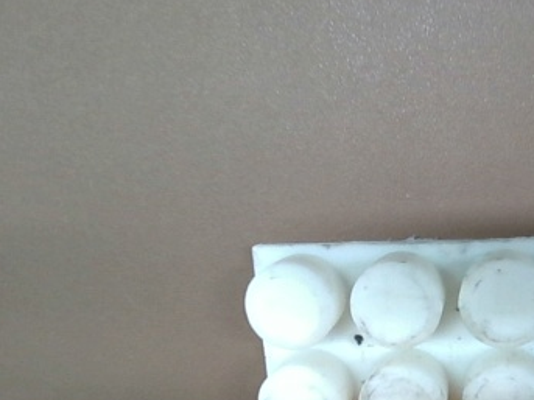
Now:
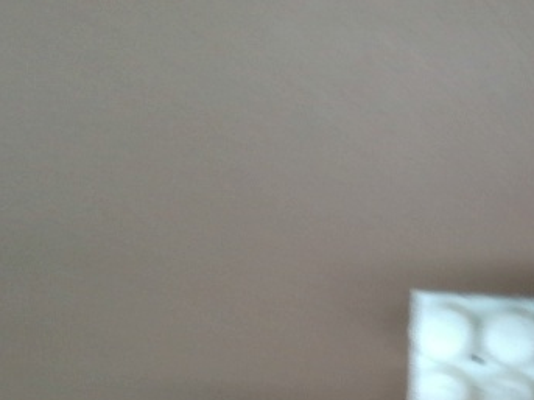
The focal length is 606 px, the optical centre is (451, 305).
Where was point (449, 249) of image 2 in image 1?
[297, 176]
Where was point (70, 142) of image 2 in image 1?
out of view
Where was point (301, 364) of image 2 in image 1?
[111, 368]
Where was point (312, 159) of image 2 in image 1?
[68, 51]
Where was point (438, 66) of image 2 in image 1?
out of view
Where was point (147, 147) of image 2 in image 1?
out of view
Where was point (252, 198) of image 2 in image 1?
out of view
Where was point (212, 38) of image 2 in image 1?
out of view
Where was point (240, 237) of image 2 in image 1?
out of view
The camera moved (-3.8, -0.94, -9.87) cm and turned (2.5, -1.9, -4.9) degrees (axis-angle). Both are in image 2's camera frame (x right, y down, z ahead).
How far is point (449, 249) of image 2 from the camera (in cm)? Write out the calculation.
Same point in image 1: (297, 176)
Lens distortion: small
Corrected for the turn = (297, 176) rotated by (-2.5, 1.9, 4.9) degrees = (330, 193)
Parallax in x = 330 − 449 = -119 px
Pixels from centre = 330 − 451 = -121 px
Depth = (focal length × move right − pixels from centre × move ahead) ÷ parallax = (606 × (-3.8) − (-121) × (-9.87)) ÷ (-119) = (-2302.8 − 1194.27) ÷ (-119) = -3497.07 ÷ (-119) = 29.4 cm
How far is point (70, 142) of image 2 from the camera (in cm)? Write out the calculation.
Same point in image 1: out of view, so can't triangulate
Depth ≈ 30.3 cm
